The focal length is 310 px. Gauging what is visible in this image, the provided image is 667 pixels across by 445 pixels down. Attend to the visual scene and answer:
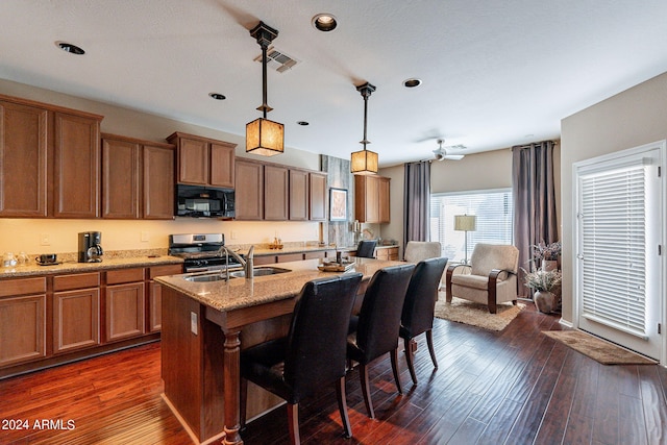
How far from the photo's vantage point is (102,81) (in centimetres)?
305

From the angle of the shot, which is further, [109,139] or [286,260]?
[286,260]

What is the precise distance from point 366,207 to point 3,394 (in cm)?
567

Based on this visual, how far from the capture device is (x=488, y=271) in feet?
16.6

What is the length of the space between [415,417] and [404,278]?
94 centimetres

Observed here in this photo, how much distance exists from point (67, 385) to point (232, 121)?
11.0 ft

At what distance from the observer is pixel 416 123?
426 cm

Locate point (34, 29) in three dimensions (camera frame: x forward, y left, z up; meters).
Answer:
(2.21, 2.15, 1.39)

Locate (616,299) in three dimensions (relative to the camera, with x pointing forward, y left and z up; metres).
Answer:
(3.34, -3.07, -0.84)

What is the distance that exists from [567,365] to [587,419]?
3.12 ft

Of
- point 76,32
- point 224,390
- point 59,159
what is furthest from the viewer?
point 59,159

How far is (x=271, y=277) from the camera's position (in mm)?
2332

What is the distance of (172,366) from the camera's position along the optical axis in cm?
216

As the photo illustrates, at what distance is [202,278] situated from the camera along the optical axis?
231 cm

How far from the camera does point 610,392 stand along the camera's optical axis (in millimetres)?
2414

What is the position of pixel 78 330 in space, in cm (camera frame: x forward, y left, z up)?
(297, 245, -104)

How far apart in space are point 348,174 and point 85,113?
181 inches

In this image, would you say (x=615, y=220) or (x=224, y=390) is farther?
(x=615, y=220)

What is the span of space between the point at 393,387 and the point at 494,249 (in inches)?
137

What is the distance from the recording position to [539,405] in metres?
2.24

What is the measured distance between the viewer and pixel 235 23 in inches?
85.4

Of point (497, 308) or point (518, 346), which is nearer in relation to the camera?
point (518, 346)

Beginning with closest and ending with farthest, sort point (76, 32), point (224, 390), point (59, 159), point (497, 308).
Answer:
point (224, 390) → point (76, 32) → point (59, 159) → point (497, 308)
